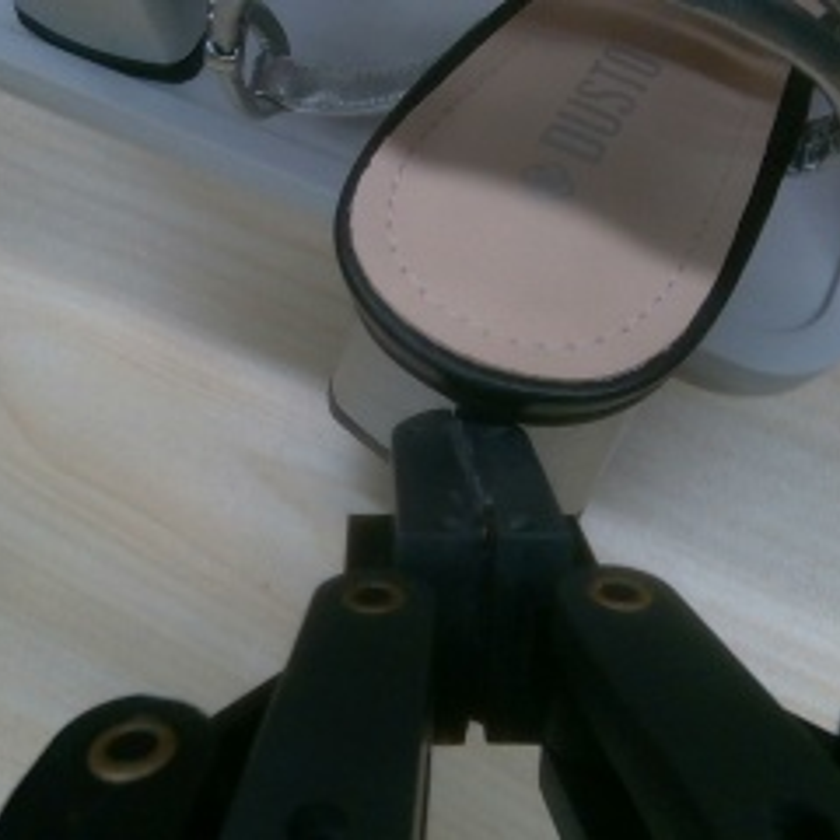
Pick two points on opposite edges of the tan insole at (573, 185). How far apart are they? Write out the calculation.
Real size ≈ 4.5 cm
Edge pixels: (416, 109), (721, 257)
Apparent size = √((721 − 416)² + (257 − 109)²) = 339 px
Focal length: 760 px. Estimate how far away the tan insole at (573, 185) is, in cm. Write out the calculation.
Depth = focal length × real size / apparent size = 760 × 4.5 / 339 = 10.1 cm
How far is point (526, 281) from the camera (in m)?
0.092
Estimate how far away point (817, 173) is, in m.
0.171
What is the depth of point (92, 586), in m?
0.165
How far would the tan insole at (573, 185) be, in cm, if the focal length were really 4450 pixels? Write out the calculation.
Depth = focal length × real size / apparent size = 4450 × 4.5 / 339 = 59.1 cm
